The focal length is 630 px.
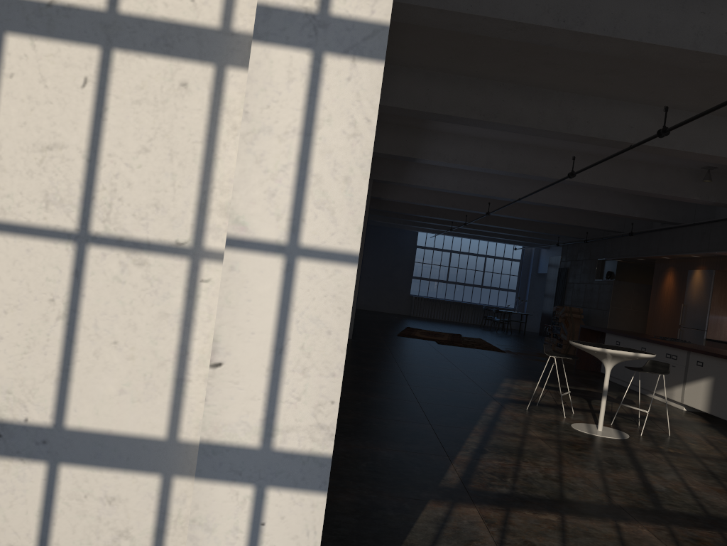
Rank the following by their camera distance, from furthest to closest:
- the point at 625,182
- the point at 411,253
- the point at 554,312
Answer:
the point at 411,253
the point at 554,312
the point at 625,182

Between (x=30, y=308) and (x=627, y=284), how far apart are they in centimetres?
1614

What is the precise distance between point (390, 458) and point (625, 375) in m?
7.89

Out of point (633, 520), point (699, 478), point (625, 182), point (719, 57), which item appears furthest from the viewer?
point (625, 182)

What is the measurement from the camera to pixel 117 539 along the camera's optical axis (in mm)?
2022

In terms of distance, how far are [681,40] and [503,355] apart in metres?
10.2

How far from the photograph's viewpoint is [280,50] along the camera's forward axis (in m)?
1.90

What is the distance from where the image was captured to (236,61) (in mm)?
2020

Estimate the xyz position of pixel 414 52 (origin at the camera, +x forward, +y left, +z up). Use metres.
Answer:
(7.18, -0.28, 2.67)

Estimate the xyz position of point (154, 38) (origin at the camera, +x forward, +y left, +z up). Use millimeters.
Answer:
(2001, 751, 791)

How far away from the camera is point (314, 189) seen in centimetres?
191

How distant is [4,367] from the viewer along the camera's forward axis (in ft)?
6.53

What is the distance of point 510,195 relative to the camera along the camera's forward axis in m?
13.7

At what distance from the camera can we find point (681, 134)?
26.0 ft

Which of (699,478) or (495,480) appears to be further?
(699,478)

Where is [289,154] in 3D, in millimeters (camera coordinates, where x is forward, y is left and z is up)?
(1902, 306, 399)

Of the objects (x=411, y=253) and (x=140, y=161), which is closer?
(x=140, y=161)

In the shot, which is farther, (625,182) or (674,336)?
(674,336)

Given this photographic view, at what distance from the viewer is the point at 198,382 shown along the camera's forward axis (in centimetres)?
203

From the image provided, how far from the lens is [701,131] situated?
794 centimetres

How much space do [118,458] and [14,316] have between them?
1.82 feet

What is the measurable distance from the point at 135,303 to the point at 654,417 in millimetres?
7983

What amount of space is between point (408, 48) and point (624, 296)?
449 inches
